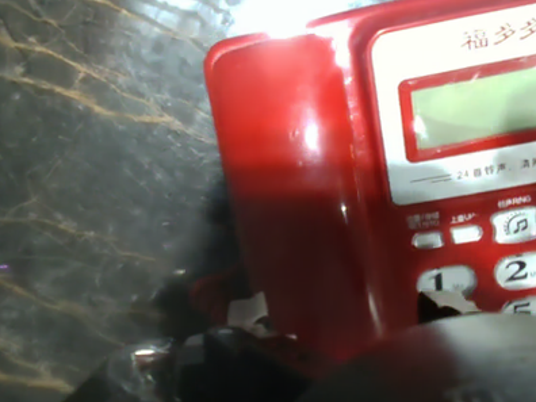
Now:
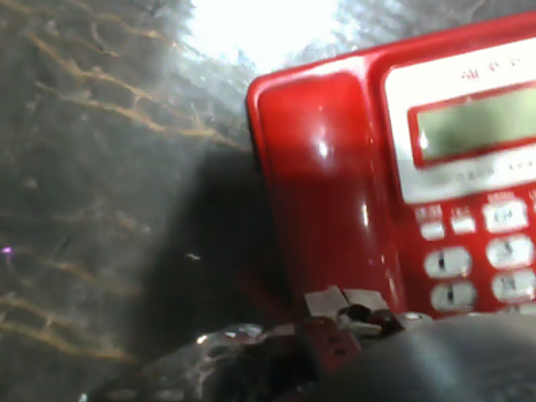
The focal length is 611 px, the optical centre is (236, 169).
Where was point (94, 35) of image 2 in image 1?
[29, 0]
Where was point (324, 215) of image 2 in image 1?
[293, 218]
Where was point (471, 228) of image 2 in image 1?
[476, 239]
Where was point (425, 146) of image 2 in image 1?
[420, 133]
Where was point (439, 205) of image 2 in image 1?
[436, 209]
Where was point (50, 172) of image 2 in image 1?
out of view
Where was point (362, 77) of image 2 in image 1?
[342, 43]
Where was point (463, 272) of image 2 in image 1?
[465, 295]
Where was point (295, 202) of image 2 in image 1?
[258, 201]
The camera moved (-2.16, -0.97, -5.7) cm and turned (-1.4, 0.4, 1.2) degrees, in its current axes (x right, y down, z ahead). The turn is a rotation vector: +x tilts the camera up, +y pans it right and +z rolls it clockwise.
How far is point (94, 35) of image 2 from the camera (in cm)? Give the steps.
Same point in image 1: (29, 0)
Lens distortion: small
Without the rotation = (29, 0) rotated by (1.4, -0.4, -1.2) degrees = (19, -12)
Shift in x = 19 - 94 = -75 px
Pixels from centre = 19 - 236 = -217 px
Depth = (focal length · move right - pixels from centre · move ahead) / shift = (611 · (-2.16) - (-217) · (-5.7)) / (-75) = (-1319.76 - 1236.9) / (-75) = -2556.66 / (-75) = 34.1 cm
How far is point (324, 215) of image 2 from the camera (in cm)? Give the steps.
Same point in image 1: (293, 218)
Lens distortion: small
Without the rotation = (293, 218) rotated by (1.4, -0.4, -1.2) degrees = (289, 202)
Shift in x = 289 - 324 = -35 px
Pixels from centre = 289 - 236 = 53 px
Depth = (focal length · move right - pixels from centre · move ahead) / shift = (611 · (-2.16) - 53 · (-5.7)) / (-35) = (-1319.76 - (-302.1)) / (-35) = -1017.66 / (-35) = 29.1 cm
